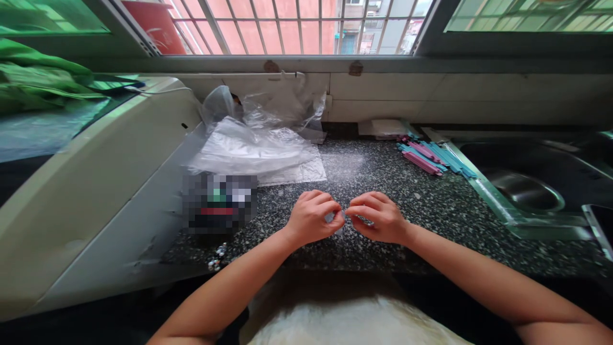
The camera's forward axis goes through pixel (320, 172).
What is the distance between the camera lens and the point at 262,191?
373 mm

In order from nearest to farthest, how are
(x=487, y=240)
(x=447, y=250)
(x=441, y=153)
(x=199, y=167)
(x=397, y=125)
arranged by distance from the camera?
(x=447, y=250), (x=487, y=240), (x=199, y=167), (x=441, y=153), (x=397, y=125)

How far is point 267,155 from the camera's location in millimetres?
366

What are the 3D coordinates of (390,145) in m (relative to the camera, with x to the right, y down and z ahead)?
(0.231, -0.117, 0.498)

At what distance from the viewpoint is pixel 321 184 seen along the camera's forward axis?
38.6 cm

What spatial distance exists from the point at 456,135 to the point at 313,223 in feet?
2.08

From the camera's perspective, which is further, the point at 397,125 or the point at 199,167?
the point at 397,125

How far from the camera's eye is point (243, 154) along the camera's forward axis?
0.34m

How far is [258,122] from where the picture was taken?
45.6 centimetres

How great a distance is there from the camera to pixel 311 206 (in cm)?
23.7

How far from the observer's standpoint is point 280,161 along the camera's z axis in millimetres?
434

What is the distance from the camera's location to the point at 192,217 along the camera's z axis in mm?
301

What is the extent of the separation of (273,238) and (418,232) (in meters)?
0.23

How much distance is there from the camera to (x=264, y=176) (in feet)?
1.33

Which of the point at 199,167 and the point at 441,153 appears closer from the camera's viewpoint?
the point at 199,167

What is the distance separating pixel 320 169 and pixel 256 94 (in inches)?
13.73

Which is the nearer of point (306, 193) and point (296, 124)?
point (306, 193)

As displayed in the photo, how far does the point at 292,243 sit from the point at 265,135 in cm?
39.6

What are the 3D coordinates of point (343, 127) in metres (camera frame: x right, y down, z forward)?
(0.087, -0.226, 0.571)

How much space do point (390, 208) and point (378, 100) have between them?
0.49 metres

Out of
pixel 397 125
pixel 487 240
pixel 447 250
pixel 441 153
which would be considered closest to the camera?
pixel 447 250

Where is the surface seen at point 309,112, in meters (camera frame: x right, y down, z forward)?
(-0.038, -0.261, 0.490)

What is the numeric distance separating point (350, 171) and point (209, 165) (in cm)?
36.4
